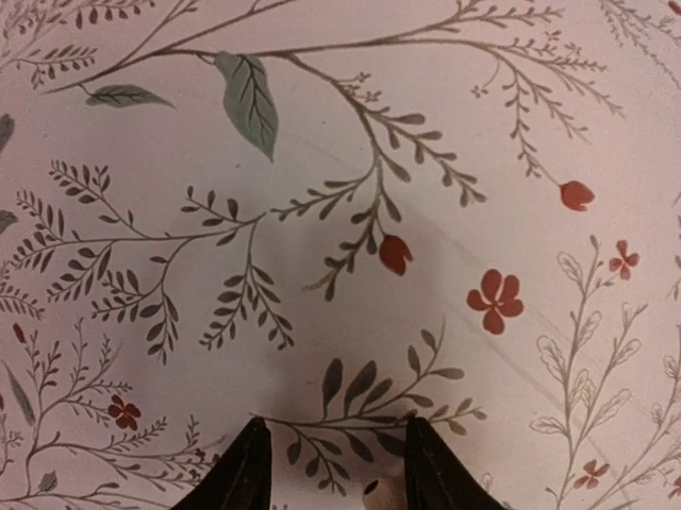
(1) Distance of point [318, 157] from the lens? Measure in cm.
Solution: About 9.6 cm.
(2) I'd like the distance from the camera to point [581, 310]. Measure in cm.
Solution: About 8.9 cm.
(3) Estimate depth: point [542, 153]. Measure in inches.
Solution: About 3.5 in.
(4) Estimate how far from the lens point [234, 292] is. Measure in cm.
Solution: About 10.0 cm.
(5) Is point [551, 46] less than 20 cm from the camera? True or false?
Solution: True.
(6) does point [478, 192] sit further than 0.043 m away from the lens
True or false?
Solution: True.
